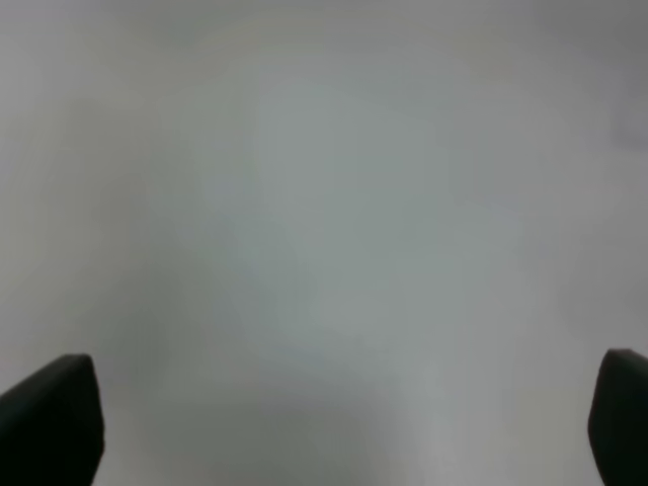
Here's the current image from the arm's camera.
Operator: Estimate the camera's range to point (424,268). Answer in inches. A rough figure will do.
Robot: 14 inches
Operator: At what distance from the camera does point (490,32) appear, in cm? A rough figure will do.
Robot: 36 centimeters
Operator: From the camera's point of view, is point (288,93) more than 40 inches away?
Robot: no
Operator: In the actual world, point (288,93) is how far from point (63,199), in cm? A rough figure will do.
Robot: 15 centimeters
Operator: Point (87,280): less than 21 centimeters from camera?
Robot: no
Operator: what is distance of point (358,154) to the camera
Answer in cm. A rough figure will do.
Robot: 36 centimeters
